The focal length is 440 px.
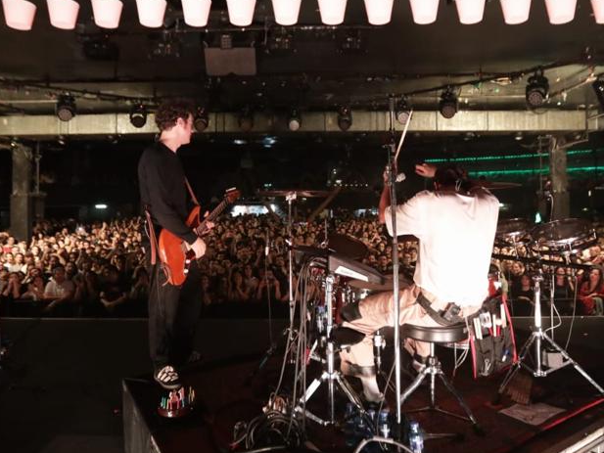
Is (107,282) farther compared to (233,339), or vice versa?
(107,282)

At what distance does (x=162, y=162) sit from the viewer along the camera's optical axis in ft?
10.2

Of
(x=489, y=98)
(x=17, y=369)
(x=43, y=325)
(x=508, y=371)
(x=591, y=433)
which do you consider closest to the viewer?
(x=591, y=433)

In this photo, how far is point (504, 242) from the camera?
356 centimetres

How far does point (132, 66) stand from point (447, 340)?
24.0ft

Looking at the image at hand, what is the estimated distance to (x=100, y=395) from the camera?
4329 mm

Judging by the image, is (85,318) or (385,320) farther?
(85,318)

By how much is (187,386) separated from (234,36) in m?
3.47

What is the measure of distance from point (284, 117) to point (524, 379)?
900cm

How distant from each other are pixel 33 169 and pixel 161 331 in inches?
554

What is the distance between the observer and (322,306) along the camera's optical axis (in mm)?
2881

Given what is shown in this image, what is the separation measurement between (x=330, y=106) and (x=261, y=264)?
434 centimetres

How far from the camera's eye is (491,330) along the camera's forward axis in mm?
3022

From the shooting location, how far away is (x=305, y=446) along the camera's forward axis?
2.35 m

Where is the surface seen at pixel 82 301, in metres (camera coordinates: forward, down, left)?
(7.26, 1.16, 3.45)

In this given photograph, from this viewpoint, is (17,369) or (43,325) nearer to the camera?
(17,369)

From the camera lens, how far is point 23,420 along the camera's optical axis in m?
3.92

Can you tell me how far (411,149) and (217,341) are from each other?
557 inches

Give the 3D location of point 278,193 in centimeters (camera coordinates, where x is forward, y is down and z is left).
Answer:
(308, -24, 16)

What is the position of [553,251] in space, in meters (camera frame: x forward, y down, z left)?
(3.15, 0.18, -1.84)

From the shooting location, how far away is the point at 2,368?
497 cm

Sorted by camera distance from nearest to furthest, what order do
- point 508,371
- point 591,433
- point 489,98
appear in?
point 591,433 < point 508,371 < point 489,98

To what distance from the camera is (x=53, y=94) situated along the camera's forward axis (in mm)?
9166
